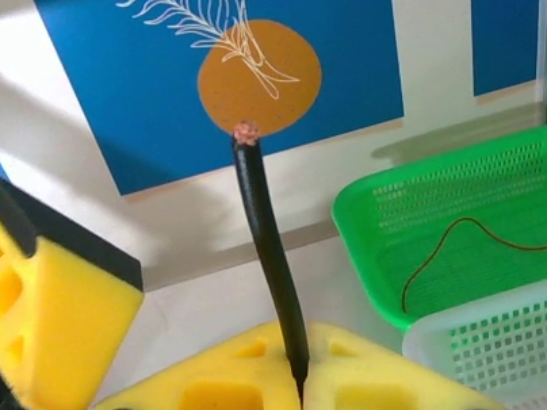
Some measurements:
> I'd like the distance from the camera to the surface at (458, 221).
Approx. 67.5cm
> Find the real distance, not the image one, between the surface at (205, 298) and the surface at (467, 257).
Approx. 34.9cm
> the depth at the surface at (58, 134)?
Approx. 68.1cm
